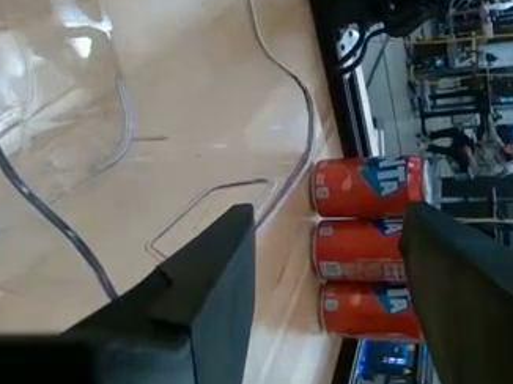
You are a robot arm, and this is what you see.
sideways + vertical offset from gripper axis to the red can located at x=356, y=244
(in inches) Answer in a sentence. You'd move 3.1 in right and 8.9 in down.
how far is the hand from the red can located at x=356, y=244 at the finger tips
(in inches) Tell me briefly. Looks like 17.1 in.
